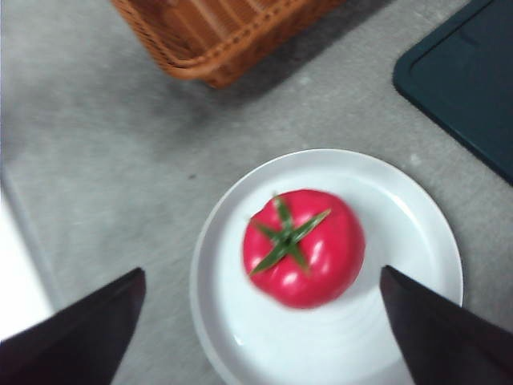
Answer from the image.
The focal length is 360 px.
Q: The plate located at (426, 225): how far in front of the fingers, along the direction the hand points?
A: 126 millimeters
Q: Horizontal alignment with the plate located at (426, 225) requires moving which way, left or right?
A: Right
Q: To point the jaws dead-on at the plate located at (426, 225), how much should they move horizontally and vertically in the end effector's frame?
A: Right 115 millimeters / down 43 millimeters
